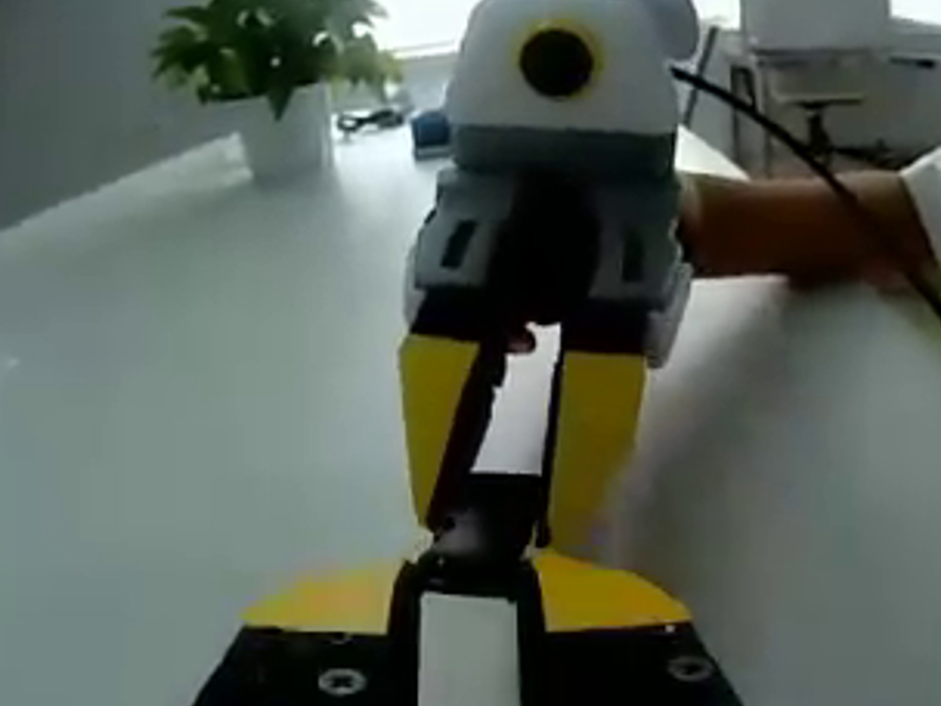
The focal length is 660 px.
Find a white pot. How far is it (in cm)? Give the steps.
Position in the image: (289, 147)
Endpoints: (241, 146), (329, 128)
Size in the image = √((329 - 241)² + (146 - 128)²) = 90 px
Physical size ≈ 13.5 cm
Depth = focal length × physical size / size in the image = 660 × 13.5 / 90 = 99.0 cm
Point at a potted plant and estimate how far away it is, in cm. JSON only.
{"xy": [283, 29], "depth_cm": 87.1}
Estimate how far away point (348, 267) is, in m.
0.522
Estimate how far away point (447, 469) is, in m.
0.145
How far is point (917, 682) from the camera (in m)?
0.117
